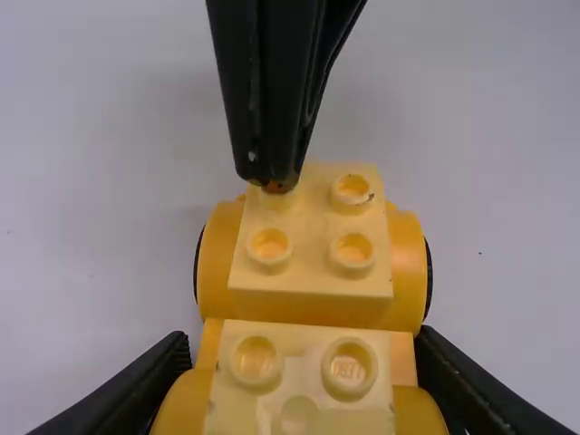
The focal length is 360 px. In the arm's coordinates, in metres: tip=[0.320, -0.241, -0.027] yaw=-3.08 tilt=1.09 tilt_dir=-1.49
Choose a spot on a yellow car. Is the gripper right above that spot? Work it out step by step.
Yellow car: at (309, 294)
Where the gripper would land: (299, 349)
Error right in the picture ≈ 0.003 m
Error up in the picture ≈ 0.001 m
Picture right, in the arm's axes = (cos(yaw), sin(yaw)) = (cos(-3.08), sin(-3.08)) = (-0.998, -0.062)
Picture up, in the arm's axes = (-sin(yaw), cos(yaw)) = (0.062, -0.998)
Move = error right · picture right + error up · picture up = 0.003 · (-0.998, -0.062) + 0.001 · (0.062, -0.998) = (-0.003, -0.001) m
Goal = tip + move = (0.320, -0.241) + (-0.003, -0.001) = (0.317, -0.242) m
Length of the move = √((-0.003)² + (-0.001)²) = 0.003 m
Lined up (within 0.02 m)? 0.003 < 0.02, so yes
